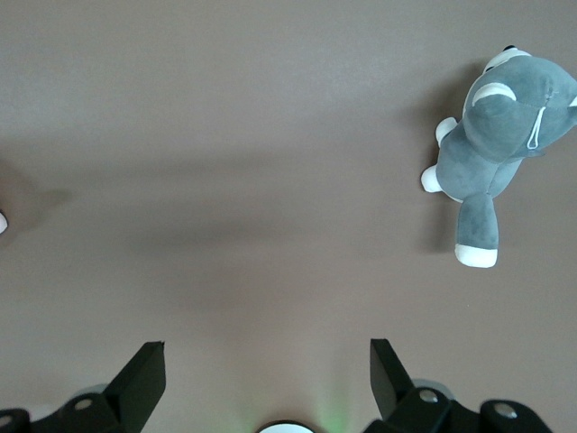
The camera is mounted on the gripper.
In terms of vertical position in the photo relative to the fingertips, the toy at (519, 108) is further up.
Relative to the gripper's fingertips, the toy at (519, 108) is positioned 25.6 cm right, 15.1 cm up and 22.0 cm forward.
